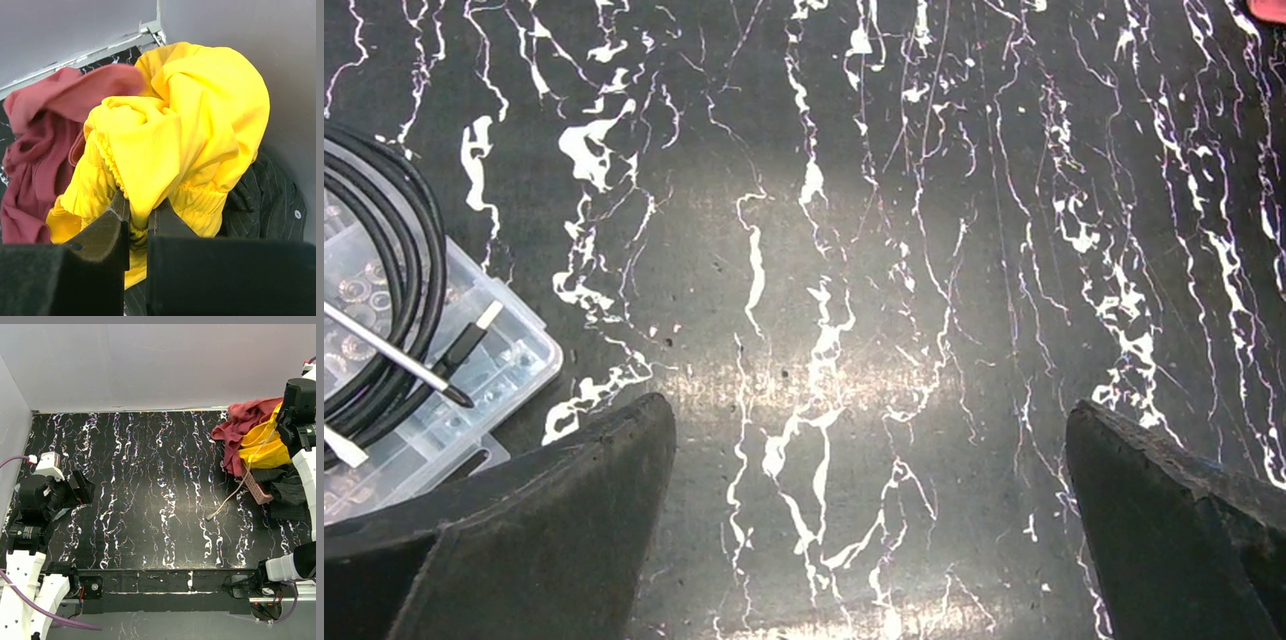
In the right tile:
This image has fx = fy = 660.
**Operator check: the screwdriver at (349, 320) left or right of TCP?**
Left

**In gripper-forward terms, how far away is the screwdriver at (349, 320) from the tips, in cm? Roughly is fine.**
8 centimeters

